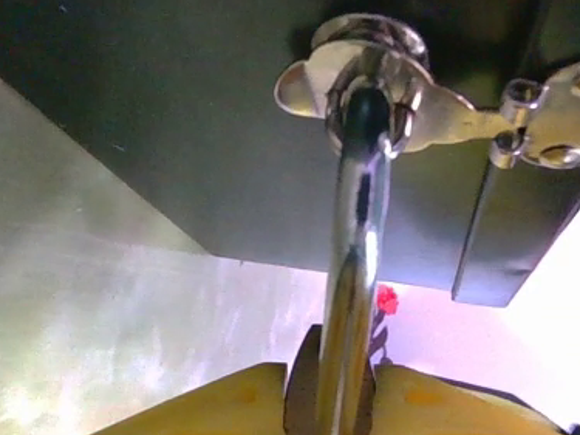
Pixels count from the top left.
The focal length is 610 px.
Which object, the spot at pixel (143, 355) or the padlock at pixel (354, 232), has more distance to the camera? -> the spot at pixel (143, 355)
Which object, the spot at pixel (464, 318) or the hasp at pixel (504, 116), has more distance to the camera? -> the spot at pixel (464, 318)
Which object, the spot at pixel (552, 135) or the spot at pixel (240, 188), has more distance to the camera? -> the spot at pixel (240, 188)
